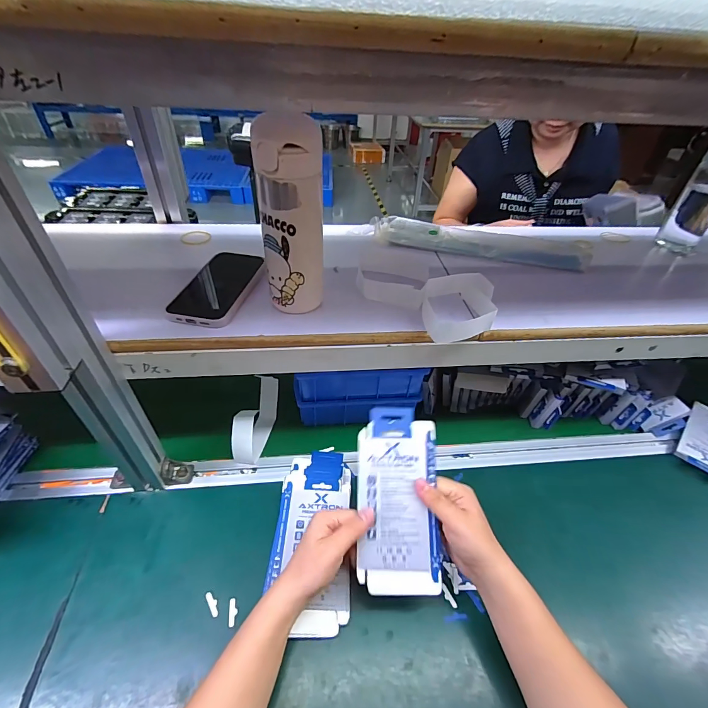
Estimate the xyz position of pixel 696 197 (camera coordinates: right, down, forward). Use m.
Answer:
(0.528, -0.241, 0.560)

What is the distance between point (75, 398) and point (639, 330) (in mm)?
641

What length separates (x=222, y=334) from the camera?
0.394 m

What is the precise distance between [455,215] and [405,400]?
2.352ft

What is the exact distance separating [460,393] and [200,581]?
1.448 feet

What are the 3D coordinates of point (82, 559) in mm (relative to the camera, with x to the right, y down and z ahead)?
(-326, 246, 436)

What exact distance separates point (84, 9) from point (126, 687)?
53.9 centimetres

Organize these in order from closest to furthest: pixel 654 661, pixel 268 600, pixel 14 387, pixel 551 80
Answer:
pixel 551 80
pixel 14 387
pixel 268 600
pixel 654 661

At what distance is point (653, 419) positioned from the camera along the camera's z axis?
605 millimetres

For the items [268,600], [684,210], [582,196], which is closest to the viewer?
[268,600]

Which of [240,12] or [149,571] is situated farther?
[149,571]

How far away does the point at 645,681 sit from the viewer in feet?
1.235

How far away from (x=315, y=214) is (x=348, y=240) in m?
0.215

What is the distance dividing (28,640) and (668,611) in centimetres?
70.6

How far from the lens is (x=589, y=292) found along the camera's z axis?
2.430 feet

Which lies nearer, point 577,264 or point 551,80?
point 551,80

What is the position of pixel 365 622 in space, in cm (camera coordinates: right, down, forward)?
(1.3, 29.9, 40.4)

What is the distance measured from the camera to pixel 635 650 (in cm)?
39.3

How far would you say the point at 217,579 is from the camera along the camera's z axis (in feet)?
1.401

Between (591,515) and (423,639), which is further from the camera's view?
(591,515)

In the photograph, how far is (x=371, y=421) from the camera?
1.414ft

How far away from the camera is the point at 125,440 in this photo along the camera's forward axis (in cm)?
42.5

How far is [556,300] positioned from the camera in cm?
78.9
